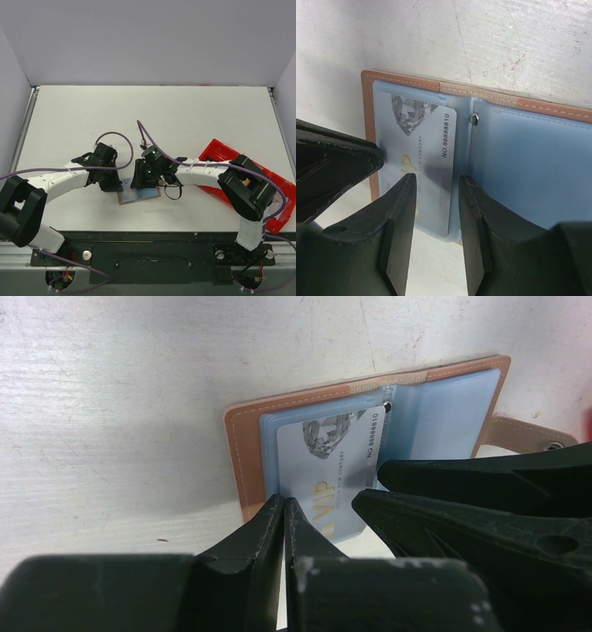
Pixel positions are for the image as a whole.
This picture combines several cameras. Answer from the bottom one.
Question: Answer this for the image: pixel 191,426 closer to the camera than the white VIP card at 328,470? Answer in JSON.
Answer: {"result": true}

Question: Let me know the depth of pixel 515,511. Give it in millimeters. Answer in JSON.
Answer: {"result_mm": 135}

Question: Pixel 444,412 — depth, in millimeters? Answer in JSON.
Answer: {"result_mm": 165}

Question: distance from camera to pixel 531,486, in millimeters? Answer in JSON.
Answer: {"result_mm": 125}

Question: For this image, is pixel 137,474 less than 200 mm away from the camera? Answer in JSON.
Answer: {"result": true}

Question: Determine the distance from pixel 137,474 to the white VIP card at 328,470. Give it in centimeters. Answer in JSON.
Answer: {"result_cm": 8.8}

